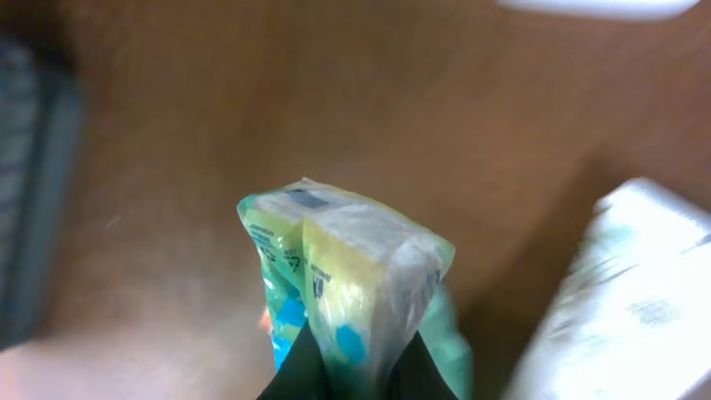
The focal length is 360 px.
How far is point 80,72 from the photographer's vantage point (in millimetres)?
405

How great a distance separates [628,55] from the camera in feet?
0.55

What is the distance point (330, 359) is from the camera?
0.07 metres

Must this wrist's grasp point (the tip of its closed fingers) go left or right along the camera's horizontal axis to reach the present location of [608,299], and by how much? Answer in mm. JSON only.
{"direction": "right", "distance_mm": 107}

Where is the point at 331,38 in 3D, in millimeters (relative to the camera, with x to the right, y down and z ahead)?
(-14, -109, 245)

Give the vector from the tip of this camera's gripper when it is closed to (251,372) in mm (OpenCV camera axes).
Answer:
(-79, 103, 188)

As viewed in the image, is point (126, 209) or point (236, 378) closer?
point (236, 378)

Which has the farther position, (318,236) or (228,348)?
(228,348)

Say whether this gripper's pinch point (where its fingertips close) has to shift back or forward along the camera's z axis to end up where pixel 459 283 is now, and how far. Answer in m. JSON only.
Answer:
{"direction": "forward", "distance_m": 0.111}

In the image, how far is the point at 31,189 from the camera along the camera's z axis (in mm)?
352

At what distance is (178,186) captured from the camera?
324 mm

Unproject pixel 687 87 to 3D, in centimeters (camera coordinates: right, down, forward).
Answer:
(14.8, -4.9, 15.8)

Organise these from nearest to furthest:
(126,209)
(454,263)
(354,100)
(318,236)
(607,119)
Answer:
(318,236), (607,119), (454,263), (354,100), (126,209)

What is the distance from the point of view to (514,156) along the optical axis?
19.1 cm

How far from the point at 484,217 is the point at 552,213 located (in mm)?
33

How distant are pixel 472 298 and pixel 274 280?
0.14 m

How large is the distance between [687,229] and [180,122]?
1.142ft

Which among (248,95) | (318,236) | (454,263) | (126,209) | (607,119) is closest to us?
(318,236)

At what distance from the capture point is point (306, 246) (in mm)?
85

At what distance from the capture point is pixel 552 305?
0.601 ft

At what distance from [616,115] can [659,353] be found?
0.344 feet

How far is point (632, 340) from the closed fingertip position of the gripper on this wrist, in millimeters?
124

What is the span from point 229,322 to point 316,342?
250 mm

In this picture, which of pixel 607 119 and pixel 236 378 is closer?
pixel 607 119

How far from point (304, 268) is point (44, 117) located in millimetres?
394

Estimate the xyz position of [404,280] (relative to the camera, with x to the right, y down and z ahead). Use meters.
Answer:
(0.011, 0.017, 0.074)

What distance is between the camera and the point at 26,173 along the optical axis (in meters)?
0.34
